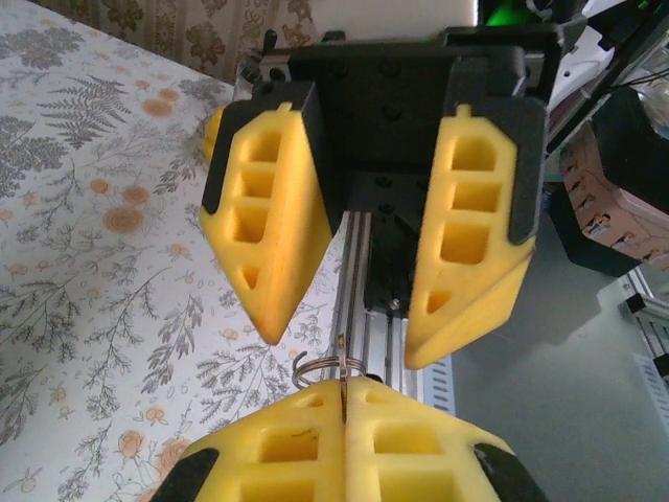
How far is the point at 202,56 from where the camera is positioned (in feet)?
2.34

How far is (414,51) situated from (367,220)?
0.48m

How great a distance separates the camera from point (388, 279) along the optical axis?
1.731ft

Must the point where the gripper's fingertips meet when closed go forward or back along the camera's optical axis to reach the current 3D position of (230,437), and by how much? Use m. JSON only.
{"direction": "back", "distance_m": 0.027}

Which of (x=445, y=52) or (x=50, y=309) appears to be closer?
(x=445, y=52)

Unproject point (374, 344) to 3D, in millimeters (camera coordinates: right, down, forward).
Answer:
(42, 107, 470)

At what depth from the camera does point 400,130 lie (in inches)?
5.51

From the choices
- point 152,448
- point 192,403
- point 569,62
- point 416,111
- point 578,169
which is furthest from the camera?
point 578,169

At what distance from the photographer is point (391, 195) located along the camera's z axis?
161 mm

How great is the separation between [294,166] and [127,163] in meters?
0.46

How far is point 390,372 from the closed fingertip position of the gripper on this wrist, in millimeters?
380

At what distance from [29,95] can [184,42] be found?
280 mm

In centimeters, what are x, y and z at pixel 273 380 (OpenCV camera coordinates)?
(-6.4, 12.6, 39.9)

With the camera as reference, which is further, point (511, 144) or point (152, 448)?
point (152, 448)

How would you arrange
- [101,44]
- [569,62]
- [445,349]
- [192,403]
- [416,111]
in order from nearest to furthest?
[445,349] → [416,111] → [192,403] → [569,62] → [101,44]

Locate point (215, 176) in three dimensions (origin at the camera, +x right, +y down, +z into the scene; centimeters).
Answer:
(-3.6, -2.2, 11.8)

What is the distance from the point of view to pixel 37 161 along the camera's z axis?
1.484 ft

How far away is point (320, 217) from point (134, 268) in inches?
13.43

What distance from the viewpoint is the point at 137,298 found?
1.308ft

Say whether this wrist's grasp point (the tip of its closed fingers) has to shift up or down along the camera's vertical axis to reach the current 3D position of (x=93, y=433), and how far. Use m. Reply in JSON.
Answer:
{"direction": "down", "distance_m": 0.109}

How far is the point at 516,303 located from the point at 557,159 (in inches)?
13.73

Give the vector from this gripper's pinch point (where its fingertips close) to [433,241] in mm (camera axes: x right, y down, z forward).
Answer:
(21, -37, 4)

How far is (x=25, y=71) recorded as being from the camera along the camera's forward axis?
20.91 inches

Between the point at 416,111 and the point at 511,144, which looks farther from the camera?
the point at 416,111

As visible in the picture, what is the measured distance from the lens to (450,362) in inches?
19.43

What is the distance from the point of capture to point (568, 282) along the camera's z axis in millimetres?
693

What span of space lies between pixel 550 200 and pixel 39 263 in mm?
822
